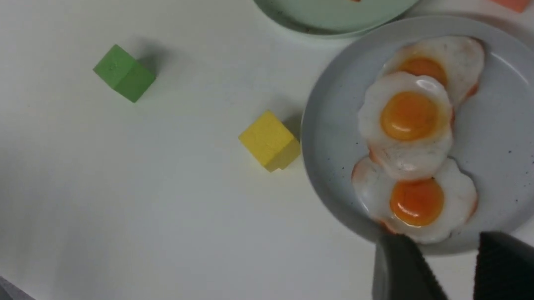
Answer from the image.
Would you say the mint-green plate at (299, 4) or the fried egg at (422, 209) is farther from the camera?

the mint-green plate

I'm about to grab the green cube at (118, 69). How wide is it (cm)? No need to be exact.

3 centimeters

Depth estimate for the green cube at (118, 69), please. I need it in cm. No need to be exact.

42 centimeters

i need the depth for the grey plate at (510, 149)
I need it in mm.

326 millimeters

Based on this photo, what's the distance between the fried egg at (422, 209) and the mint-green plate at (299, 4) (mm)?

217 millimeters

